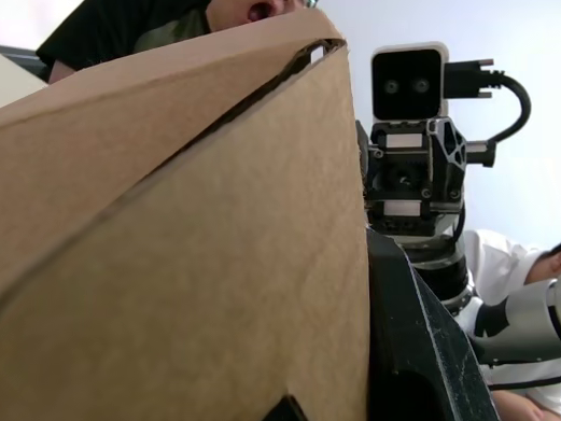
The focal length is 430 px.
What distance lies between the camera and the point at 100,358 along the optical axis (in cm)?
4.2

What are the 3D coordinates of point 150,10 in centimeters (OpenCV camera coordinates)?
(-27.4, -42.3, 90.2)

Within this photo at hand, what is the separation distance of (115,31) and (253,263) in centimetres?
97.7

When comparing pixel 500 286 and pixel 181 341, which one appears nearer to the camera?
pixel 181 341

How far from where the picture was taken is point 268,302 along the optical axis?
5.6cm

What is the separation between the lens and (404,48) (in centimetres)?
24.8

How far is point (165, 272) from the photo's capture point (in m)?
0.05

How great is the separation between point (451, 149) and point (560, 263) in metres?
0.82

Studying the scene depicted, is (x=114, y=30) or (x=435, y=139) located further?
(x=114, y=30)

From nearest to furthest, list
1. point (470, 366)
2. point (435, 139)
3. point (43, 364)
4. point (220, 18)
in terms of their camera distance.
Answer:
point (43, 364) < point (470, 366) < point (435, 139) < point (220, 18)

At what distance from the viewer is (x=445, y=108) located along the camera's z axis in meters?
0.24

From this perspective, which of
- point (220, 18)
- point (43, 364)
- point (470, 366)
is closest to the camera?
point (43, 364)

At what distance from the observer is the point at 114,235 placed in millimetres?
43

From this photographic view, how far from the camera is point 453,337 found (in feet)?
0.21

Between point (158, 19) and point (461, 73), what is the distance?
819 millimetres

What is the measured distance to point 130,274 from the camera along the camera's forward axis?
0.145ft

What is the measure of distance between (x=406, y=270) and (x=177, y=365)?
0.04 meters

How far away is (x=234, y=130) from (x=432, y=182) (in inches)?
7.54

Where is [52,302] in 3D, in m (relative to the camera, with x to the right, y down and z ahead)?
(-0.021, 0.008, 0.040)

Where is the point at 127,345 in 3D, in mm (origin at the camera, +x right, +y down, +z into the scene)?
(-15, 14, 44)

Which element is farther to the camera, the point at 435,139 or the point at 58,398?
the point at 435,139

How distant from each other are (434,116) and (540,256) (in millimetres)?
832

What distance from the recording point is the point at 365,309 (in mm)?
63
